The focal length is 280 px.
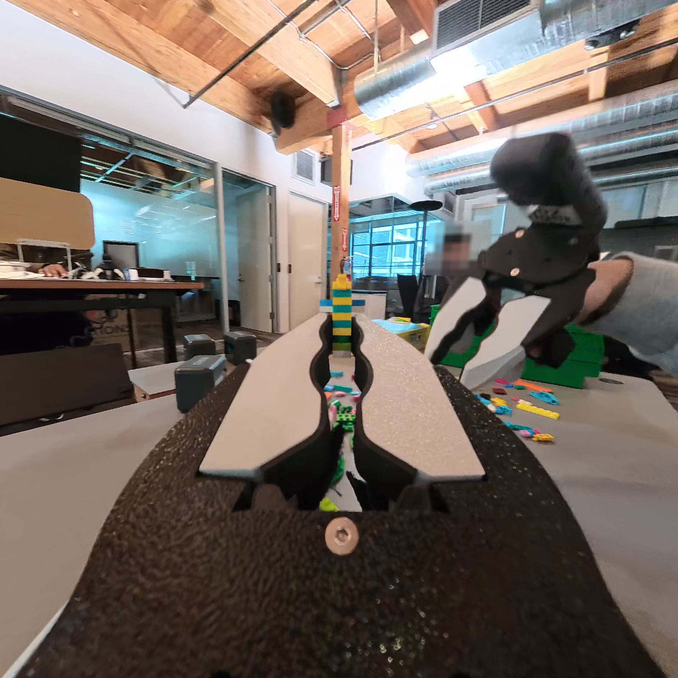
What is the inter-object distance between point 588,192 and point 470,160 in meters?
5.299

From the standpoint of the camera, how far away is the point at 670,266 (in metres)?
0.221

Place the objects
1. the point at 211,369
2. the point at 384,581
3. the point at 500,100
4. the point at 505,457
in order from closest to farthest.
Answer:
the point at 384,581 → the point at 505,457 → the point at 211,369 → the point at 500,100

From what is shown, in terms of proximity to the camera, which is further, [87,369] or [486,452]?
[87,369]

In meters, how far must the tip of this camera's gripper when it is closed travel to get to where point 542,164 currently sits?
0.153

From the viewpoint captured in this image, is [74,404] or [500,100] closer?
[74,404]

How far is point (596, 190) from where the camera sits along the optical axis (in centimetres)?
19.9

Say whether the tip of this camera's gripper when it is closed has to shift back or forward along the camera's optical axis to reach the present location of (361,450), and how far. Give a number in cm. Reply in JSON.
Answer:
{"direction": "back", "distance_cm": 7.2}

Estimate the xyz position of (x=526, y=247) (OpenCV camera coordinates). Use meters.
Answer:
(0.154, -0.075, 0.233)

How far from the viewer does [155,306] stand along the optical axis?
1545 millimetres

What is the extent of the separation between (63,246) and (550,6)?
3.147 m

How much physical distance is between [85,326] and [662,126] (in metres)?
6.226

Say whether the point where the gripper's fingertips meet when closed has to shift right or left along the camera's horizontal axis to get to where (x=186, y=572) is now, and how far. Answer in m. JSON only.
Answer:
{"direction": "left", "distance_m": 0.024}

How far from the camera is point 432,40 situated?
225.1cm

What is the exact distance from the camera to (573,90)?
375.7cm

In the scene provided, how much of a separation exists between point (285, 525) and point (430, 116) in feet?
18.813

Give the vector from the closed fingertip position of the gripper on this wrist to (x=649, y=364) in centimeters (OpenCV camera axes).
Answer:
(247.8, 21.7, 212.9)

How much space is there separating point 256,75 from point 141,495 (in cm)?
496.0

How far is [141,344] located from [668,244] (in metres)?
7.213

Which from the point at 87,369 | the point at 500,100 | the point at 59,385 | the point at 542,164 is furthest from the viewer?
the point at 500,100

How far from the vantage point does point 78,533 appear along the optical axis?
7.51 inches

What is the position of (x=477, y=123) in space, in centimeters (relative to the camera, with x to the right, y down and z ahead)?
(195.8, -304.9, 402.9)

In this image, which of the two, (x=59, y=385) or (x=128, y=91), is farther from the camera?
(x=128, y=91)

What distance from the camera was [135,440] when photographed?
30.3 centimetres

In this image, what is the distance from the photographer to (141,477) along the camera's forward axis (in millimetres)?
62

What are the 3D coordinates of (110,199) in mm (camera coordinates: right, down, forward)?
(-2467, -1503, 3069)

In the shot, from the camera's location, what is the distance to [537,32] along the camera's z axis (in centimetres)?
191.5
